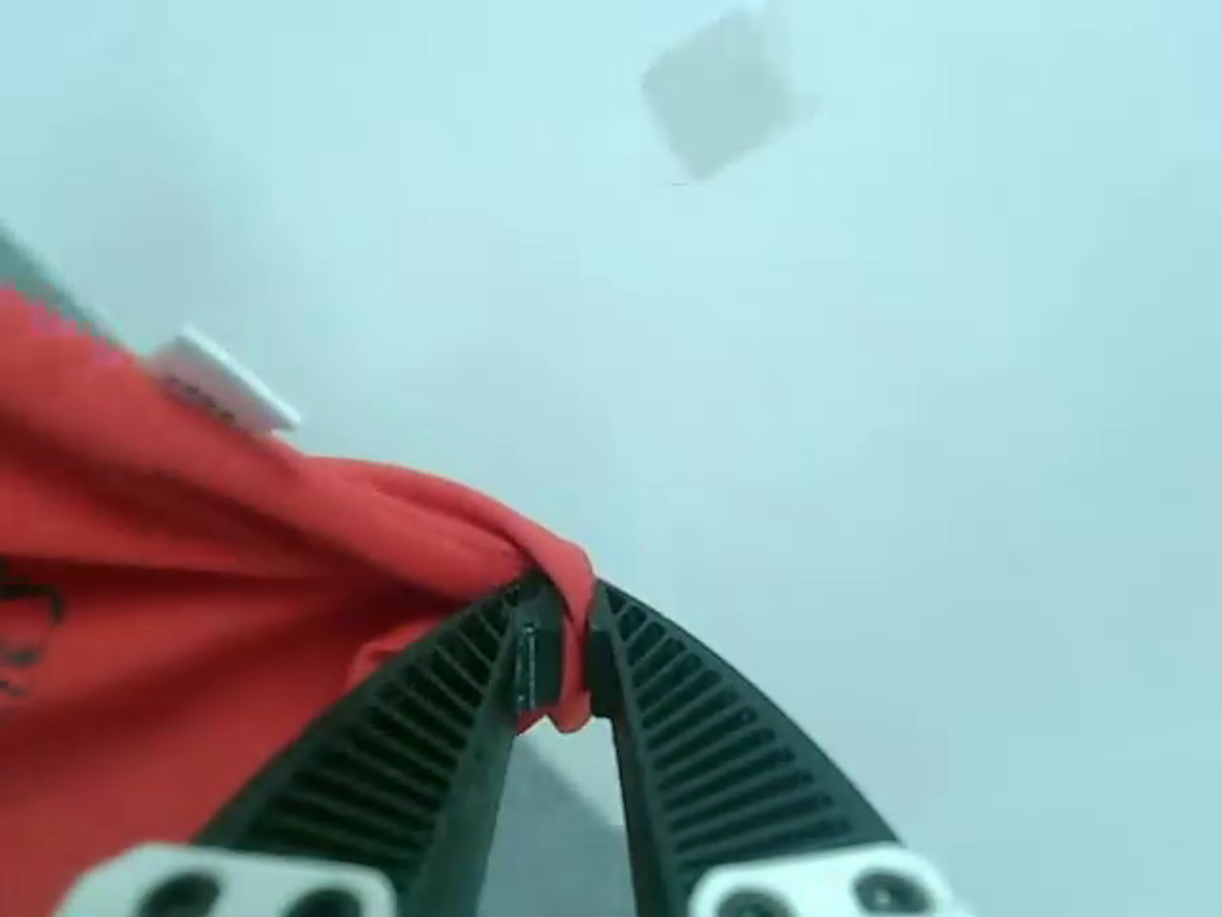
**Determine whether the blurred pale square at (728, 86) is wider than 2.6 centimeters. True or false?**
True

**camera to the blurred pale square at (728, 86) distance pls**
42.3 centimeters, roughly.

